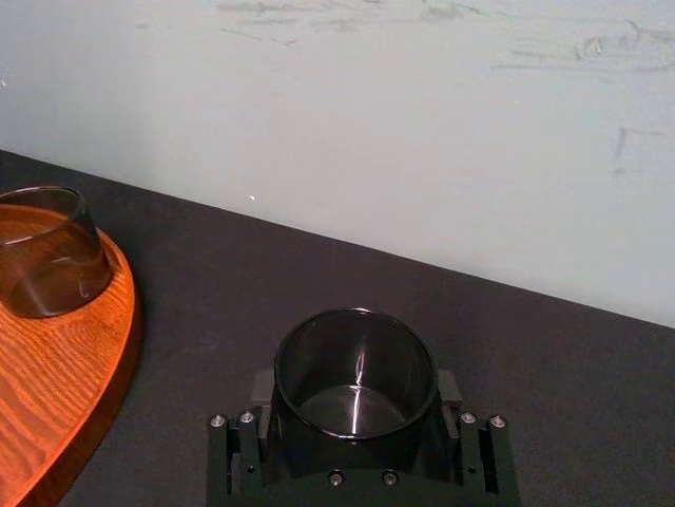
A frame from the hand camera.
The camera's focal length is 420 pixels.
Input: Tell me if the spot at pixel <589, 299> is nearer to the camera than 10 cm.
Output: no
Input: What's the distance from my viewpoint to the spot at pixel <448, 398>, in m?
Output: 0.162 m
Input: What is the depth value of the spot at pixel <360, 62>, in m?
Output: 0.277 m
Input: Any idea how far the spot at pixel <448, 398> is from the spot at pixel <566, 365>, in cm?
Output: 13.4 cm
